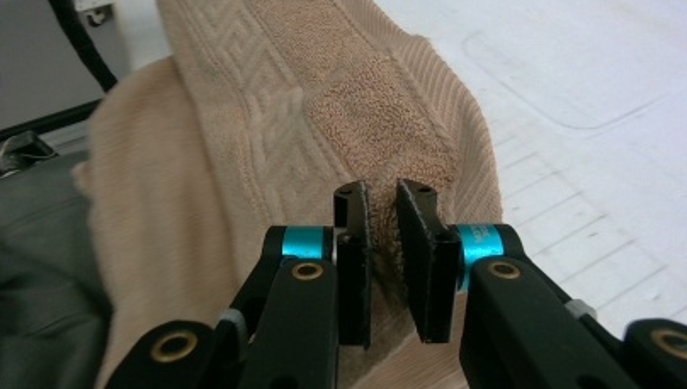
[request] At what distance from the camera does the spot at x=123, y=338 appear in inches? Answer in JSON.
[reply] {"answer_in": 8}
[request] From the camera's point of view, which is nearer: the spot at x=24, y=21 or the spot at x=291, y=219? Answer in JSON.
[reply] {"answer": "spot at x=291, y=219"}
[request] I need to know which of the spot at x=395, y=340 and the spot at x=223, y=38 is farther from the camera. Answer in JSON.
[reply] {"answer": "spot at x=223, y=38"}
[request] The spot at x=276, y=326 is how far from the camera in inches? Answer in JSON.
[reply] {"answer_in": 2}
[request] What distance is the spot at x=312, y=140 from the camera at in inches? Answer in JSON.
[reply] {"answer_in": 6}
